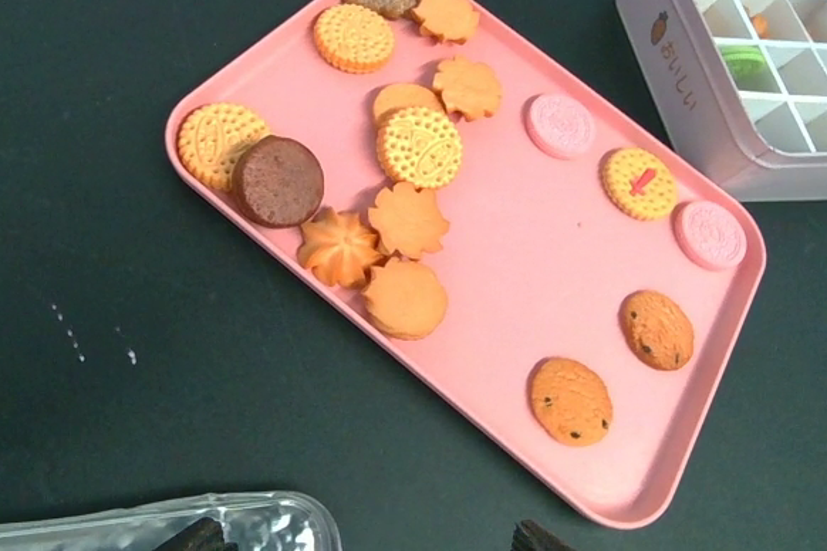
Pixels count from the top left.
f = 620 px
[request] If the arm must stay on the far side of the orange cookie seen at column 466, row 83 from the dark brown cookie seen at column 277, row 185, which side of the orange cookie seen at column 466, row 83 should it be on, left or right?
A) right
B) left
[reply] A)
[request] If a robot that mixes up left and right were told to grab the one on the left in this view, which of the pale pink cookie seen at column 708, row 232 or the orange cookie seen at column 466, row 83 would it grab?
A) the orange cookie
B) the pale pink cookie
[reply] B)
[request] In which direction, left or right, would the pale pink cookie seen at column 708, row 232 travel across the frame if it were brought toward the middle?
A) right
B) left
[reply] B)
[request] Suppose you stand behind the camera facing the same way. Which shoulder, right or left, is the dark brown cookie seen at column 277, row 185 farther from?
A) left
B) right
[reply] B)
